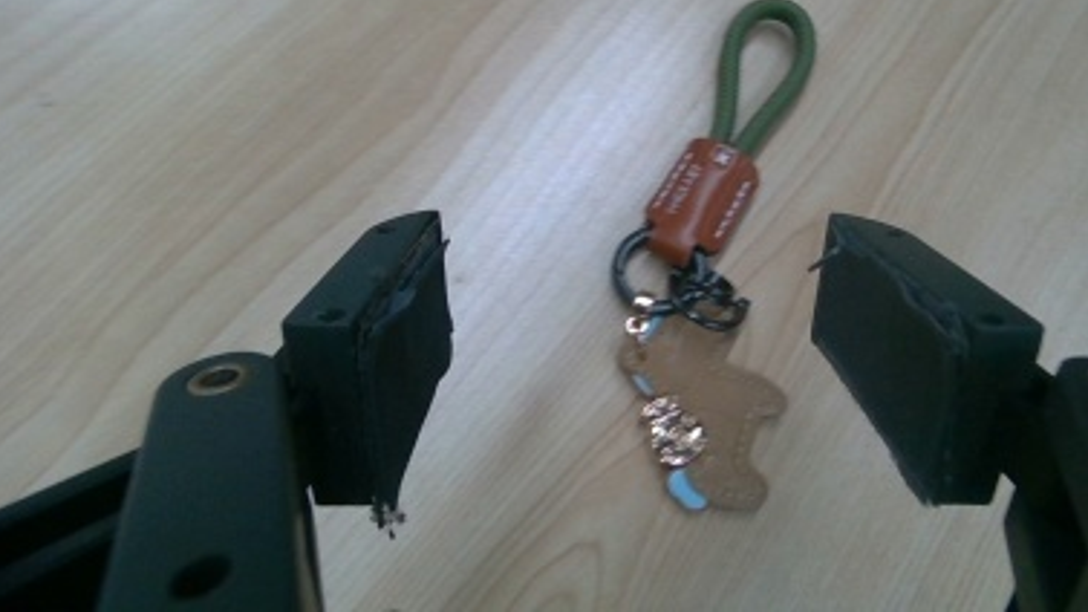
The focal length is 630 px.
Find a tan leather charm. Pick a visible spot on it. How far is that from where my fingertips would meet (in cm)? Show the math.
Where the fingertips would meet: at (622, 238), depth ≈ 10.8 cm
Tan leather charm: at (702, 200), depth ≈ 18.7 cm
Ahead = object depth - fingertip depth = 18.7 - 10.8 = 7.9 cm
Right of the fingertips ≈ 2.7 cm
Down from the fingertips ≈ -1.5 cm
Total distance = sqrt(ahead^2 + right^2 + down^2) = sqrt(7.9^2 + 2.7^2 + (-1.5)^2) = 8.5 cm
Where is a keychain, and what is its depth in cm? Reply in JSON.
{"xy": [711, 399], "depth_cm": 17.9}
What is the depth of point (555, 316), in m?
0.185
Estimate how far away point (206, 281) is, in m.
0.180
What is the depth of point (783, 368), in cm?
18.6
